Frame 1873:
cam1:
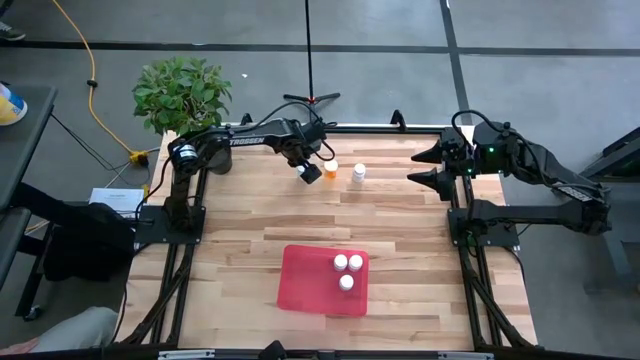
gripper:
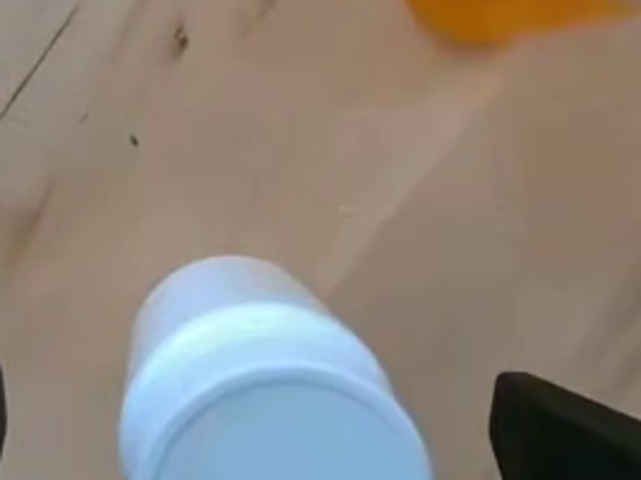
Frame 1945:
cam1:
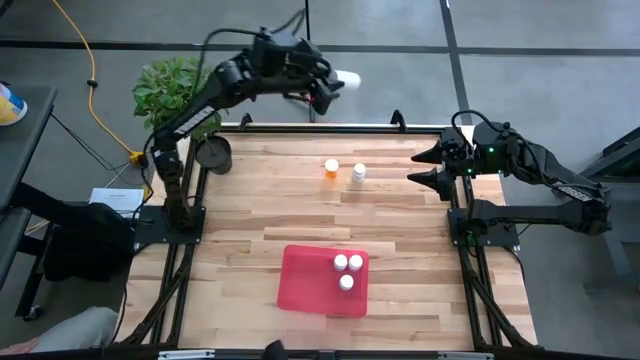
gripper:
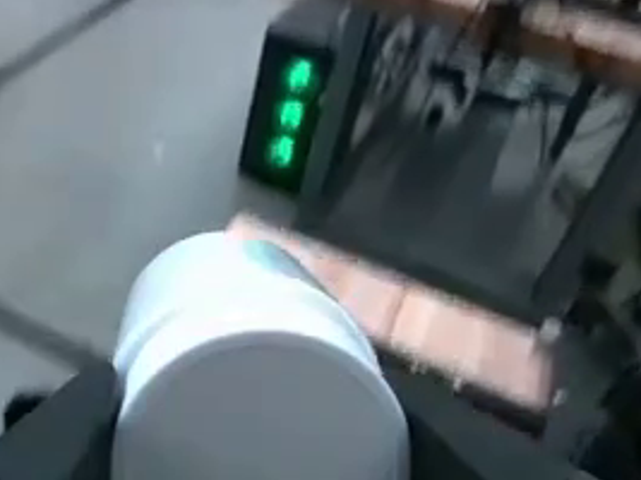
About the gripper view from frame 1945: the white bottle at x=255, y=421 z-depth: 9cm
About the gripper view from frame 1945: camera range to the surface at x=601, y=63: 148cm
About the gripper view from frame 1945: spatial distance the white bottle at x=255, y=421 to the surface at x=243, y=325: 1cm
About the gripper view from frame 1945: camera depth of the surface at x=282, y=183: 237cm
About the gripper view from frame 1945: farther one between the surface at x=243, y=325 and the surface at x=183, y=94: the surface at x=183, y=94
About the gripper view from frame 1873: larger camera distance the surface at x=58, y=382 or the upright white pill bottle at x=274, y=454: the surface at x=58, y=382
